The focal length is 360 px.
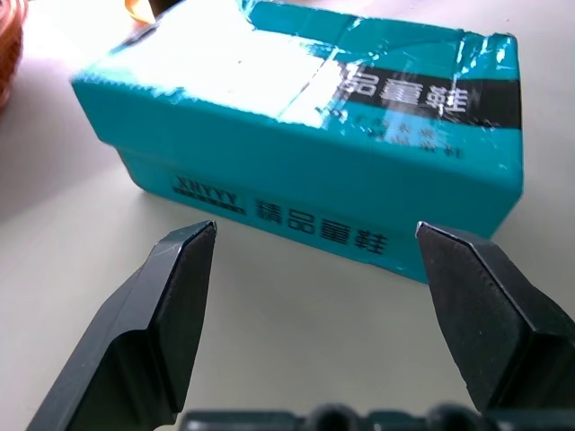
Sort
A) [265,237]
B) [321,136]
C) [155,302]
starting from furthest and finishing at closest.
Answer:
[265,237], [321,136], [155,302]

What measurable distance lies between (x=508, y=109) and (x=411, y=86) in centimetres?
4.4

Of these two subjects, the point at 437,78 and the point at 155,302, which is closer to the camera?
the point at 155,302

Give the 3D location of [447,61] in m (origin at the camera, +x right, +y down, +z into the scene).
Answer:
(0.084, -0.081, 0.184)

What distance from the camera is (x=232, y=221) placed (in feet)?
0.76

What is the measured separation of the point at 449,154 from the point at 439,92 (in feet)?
0.15

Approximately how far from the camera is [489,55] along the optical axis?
0.613 feet

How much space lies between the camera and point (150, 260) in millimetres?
73

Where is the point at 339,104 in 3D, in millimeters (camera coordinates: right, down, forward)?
(24, -50, 160)

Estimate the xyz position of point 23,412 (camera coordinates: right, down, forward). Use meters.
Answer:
(-0.129, 0.098, 0.172)

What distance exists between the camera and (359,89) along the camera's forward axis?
0.17m

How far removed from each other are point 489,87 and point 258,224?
0.14 metres

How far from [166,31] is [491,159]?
19.2 cm

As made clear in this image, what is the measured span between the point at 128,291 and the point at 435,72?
0.576 feet

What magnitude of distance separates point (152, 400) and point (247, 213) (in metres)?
0.16

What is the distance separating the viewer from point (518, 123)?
0.15 m

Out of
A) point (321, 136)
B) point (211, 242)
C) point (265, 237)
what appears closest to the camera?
point (211, 242)

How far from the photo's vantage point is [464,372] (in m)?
0.08

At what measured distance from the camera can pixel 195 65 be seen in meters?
0.18

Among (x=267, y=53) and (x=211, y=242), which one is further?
(x=267, y=53)

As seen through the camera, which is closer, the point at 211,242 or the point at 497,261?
the point at 497,261

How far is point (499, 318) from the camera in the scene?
6.7 centimetres

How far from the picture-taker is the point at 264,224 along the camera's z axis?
0.721 ft
